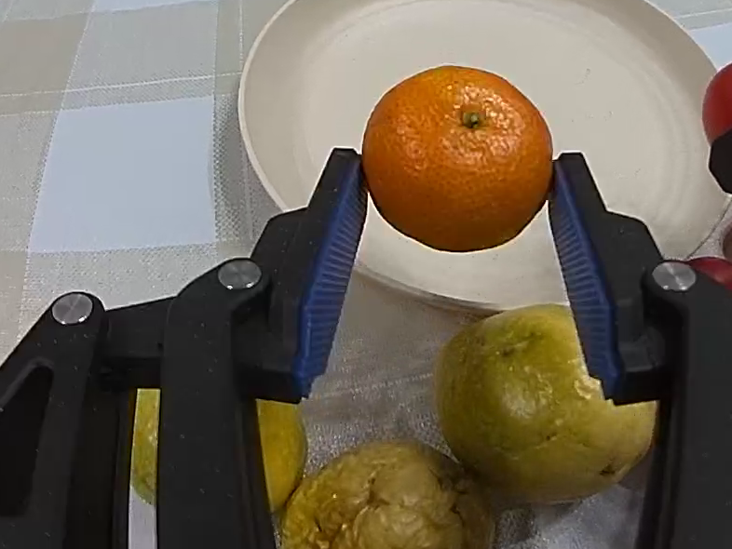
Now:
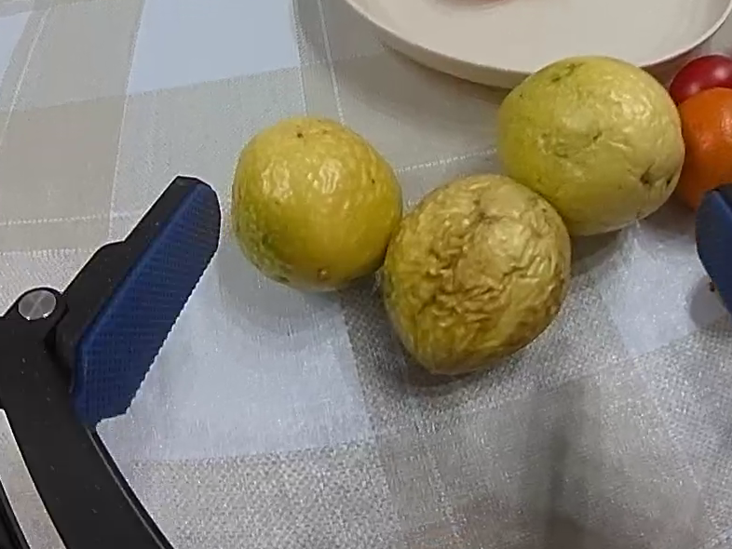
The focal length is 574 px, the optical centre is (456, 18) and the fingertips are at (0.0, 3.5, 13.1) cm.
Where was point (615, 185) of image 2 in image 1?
[568, 478]
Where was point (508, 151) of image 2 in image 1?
[444, 417]
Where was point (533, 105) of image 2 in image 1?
[478, 382]
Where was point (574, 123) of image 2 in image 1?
[524, 415]
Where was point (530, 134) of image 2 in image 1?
[472, 416]
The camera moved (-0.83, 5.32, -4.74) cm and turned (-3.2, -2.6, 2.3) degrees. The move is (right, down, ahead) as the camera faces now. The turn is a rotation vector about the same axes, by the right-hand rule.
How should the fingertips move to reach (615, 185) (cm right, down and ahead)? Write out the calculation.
In image 1: (568, 478)
Lens distortion: too large to triangulate
Depth ≈ 14.3 cm
Right of the camera ≈ 4.2 cm
Down from the camera ≈ 4.4 cm
Offset = (right, down, depth) - fingertips = (4.2, 4.4, 14.3) - (0.0, 3.5, 13.1) = (4.2, 0.9, 1.2) cm
Between the fingers? maybe
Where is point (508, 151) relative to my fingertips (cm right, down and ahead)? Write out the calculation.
In image 1: (444, 417)
Lens distortion: too large to triangulate
Depth ≈ 16.1 cm
Right of the camera = (x - centre x) * depth / focal length = (508 - 456) * 16.1 / 574 = 1.5 cm
Down from the camera = (y - centre y) * depth / focal length = (151 - 18) * 16.1 / 574 = 3.7 cm
Offset = (right, down, depth) - fingertips = (1.5, 3.7, 16.1) - (0.0, 3.5, 13.1) = (1.5, 0.2, 3.0) cm
Between the fingers? no
